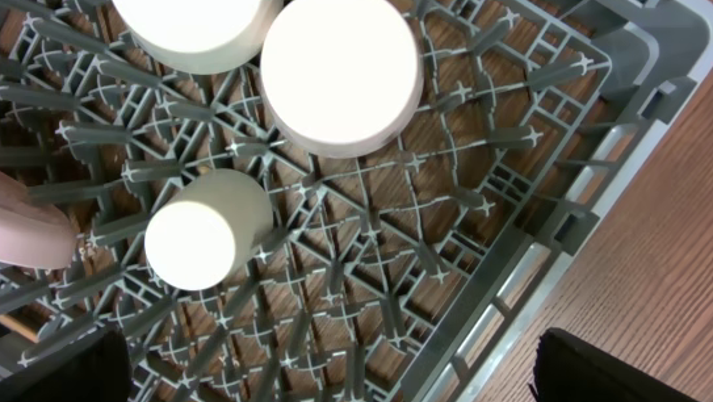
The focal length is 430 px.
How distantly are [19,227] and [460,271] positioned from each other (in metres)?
0.308

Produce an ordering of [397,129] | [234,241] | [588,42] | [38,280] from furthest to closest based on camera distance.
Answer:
1. [38,280]
2. [588,42]
3. [397,129]
4. [234,241]

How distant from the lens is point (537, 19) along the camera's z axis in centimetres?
33.6

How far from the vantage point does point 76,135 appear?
0.280m

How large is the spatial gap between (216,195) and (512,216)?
0.757ft

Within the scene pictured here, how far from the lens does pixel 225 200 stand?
271 millimetres

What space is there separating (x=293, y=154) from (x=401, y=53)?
133mm

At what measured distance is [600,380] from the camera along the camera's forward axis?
7.6 cm

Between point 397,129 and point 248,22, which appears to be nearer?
point 248,22

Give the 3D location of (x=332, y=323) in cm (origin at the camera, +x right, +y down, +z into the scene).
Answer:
(-2.1, 10.7, 37.3)

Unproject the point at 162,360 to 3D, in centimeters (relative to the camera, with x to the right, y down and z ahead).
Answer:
(-17.4, 14.3, 37.2)

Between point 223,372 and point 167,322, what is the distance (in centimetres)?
6.7

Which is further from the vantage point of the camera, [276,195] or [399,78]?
[276,195]

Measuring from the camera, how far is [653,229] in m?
0.371

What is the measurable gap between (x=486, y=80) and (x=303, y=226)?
0.186m

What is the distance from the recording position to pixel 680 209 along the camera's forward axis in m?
0.368

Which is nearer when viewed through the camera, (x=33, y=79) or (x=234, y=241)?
(x=234, y=241)

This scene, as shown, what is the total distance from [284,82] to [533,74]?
0.201m

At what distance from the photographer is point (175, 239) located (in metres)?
0.252

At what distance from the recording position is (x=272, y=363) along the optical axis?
36.7cm

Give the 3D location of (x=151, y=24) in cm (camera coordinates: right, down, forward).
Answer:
(-12.9, -11.1, 25.7)

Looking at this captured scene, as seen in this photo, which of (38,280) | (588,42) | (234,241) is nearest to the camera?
(234,241)

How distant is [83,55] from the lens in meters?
0.336
